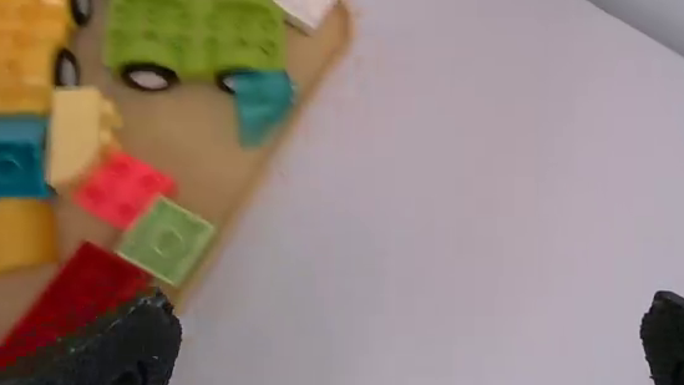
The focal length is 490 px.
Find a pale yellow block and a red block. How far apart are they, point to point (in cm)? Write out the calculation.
Pale yellow block: at (77, 136), depth: about 22.7 cm
Red block: at (84, 303), depth: about 21.2 cm
Difference in the image plane: about 7.5 cm
Depth difference = 22.7 - 21.2 = 1.5 cm
Total distance = sqrt(difference in the image plane^2 + depth difference^2) = sqrt(7.5^2 + 1.5^2) = 7.6 cm
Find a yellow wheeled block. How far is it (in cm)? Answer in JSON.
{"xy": [28, 30], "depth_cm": 24.4}
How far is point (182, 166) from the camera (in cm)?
26.7
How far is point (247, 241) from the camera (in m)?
0.263
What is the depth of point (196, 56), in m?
0.263
